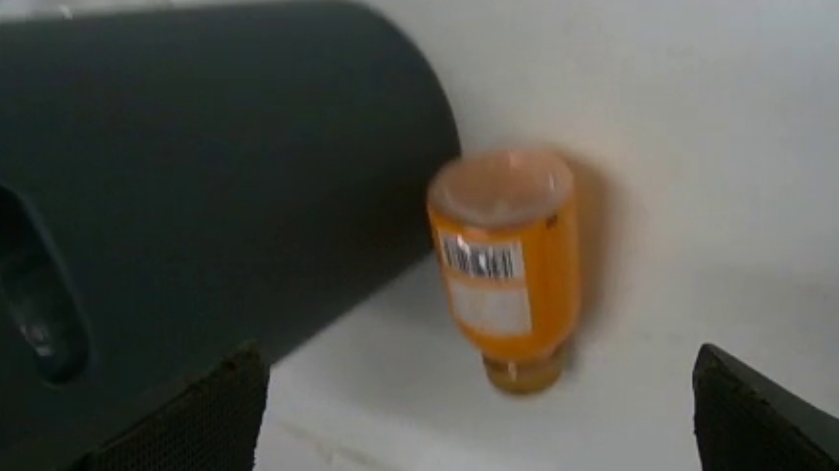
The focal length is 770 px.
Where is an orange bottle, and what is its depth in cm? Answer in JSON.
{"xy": [499, 204], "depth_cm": 31.0}
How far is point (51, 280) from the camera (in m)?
0.225
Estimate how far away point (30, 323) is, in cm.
21.9
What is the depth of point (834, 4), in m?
0.269
